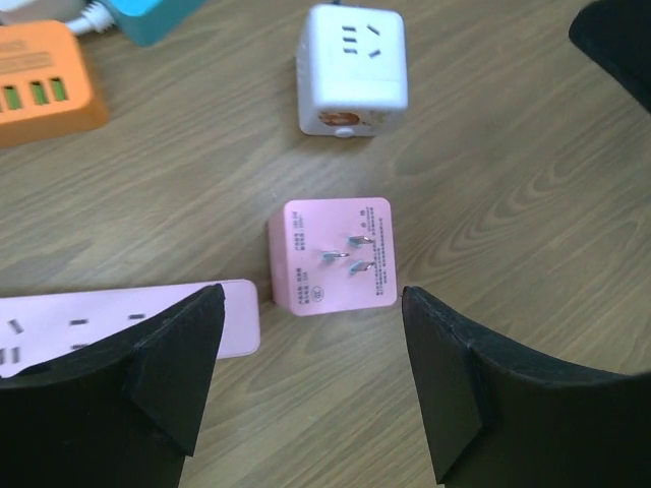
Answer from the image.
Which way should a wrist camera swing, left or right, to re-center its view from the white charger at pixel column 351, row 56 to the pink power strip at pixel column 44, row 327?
Left.
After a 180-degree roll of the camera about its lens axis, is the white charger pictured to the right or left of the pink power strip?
Left.
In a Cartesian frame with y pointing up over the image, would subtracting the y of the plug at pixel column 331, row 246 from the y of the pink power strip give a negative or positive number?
Negative.
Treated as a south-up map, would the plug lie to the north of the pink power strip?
No.
